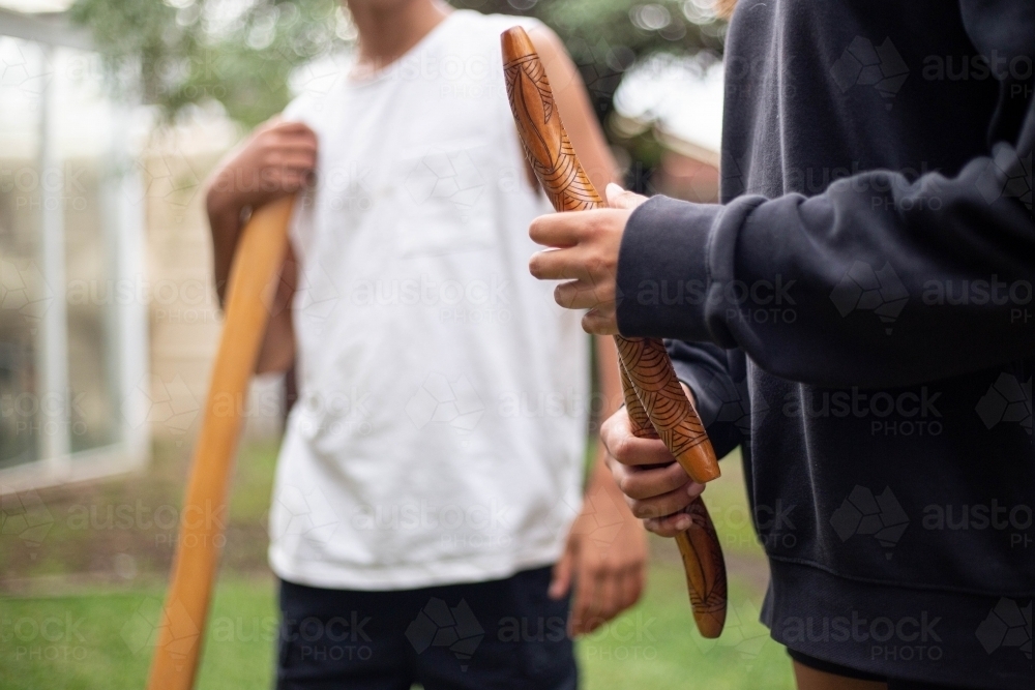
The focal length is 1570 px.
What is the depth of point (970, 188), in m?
1.053
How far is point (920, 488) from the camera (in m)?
1.162
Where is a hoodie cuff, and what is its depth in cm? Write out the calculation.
Location: (666, 270)
Edges: (656, 336), (674, 199)
Apparent size = √((674 - 656)² + (336 - 199)²) = 138 px
Actual size ≈ 10.0 cm
Distance from the camera = focal length · actual size / apparent size = 1570 · 10.0 / 138 = 113.8 cm
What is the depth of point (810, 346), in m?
1.112
